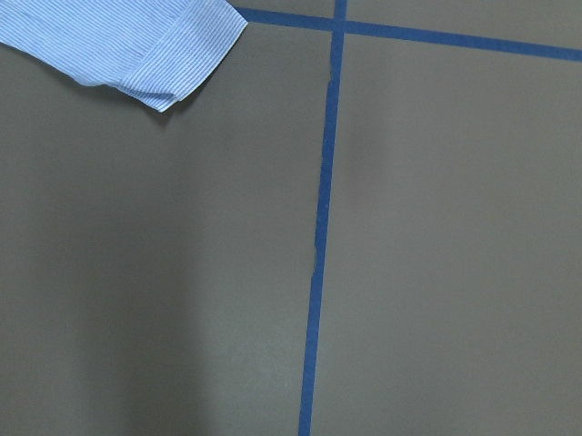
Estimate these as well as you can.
(1) Guess how far the point at column 118, row 133 is from the lens. I need it in cm. Digits only.
Solution: 32.7
(2) What's the depth to the point at column 396, row 369? I need it in cm. Digits only.
Solution: 35.7
(3) Checking: how far is the point at column 465, row 82 from my camera right now? I need it in cm. Digits only.
Solution: 35.2
